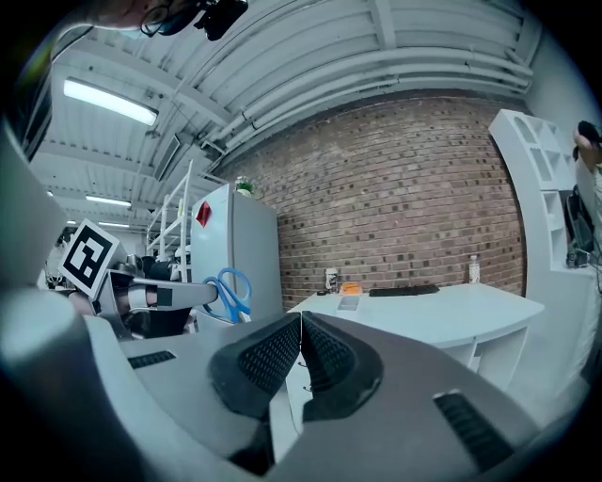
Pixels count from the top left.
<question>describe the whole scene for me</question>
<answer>Wide fisheye view of an indoor workspace, with the gripper's dark fingers at the bottom centre. A white desk with a few small items stands against a wall, with a tall pale cabinet to its left and white shelving on the right. On the left, another gripper-like device with a square black-and-white marker is by a pair of blue-handled scissors.</answer>
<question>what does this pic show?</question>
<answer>A fisheye gripper-camera view of a room with a white desk, a tall pale cabinet and a second device on the left by some blue-handled scissors.</answer>
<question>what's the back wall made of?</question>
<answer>Looks like brick</answer>
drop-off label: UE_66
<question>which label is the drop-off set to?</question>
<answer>The drop-off label is UE_66.</answer>
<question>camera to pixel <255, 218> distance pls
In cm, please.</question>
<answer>100.0 centimeters.</answer>
